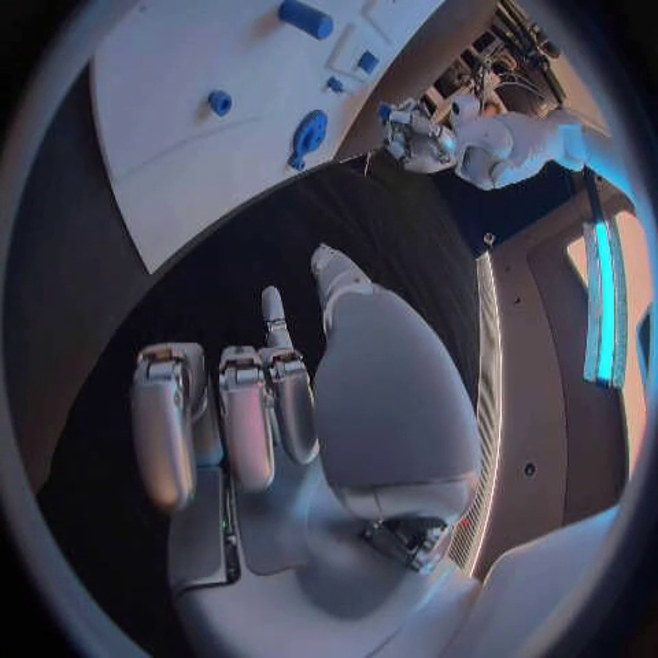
Depth order question: does the spot at pixel x=191, y=154 come after the spot at pixel x=257, y=170 going away from the camera? Answer in JSON. Answer: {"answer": false}
Find the distance between the spot at pixel x=222, y=204 and the camera. Answer in meters. Answer in JSON. Answer: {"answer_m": 0.191}
Give the depth of the spot at pixel x=443, y=300 relative to the camera. Answer in meters. Answer in JSON. Answer: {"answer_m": 1.244}
From where this photo was taken, how far away is the spot at pixel x=281, y=125 (meters)? Answer in JSON. Answer: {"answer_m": 0.163}
Which of the spot at pixel x=406, y=254 or the spot at pixel x=436, y=263 is the shorter distance from the camera? Answer in JSON. Answer: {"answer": "spot at pixel x=406, y=254"}
What distance is there between the spot at pixel x=443, y=300 and the spot at pixel x=436, y=263 (meters)? Answer in JSON. Answer: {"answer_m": 0.264}
